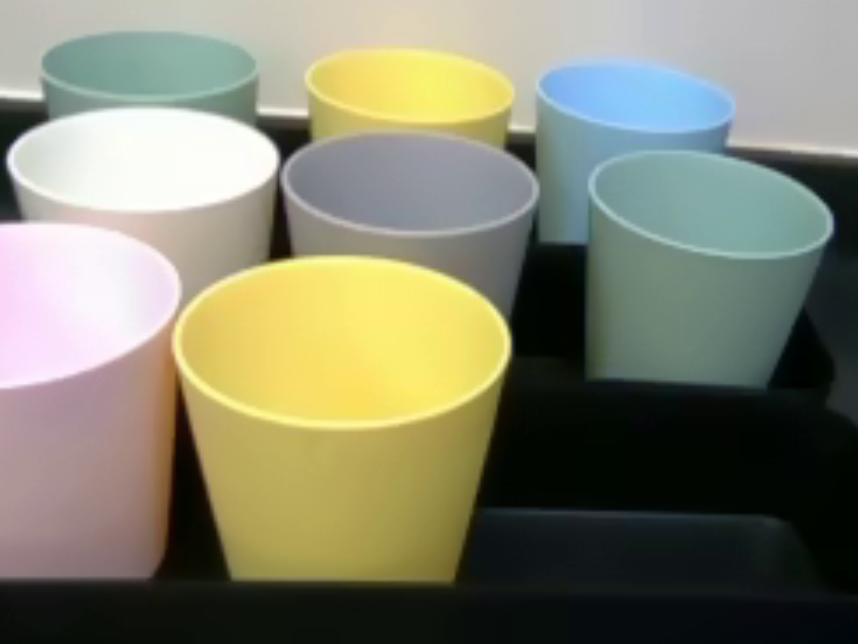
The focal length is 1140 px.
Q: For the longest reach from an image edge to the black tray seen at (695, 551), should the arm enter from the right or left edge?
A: left
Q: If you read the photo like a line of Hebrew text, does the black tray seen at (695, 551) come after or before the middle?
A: before
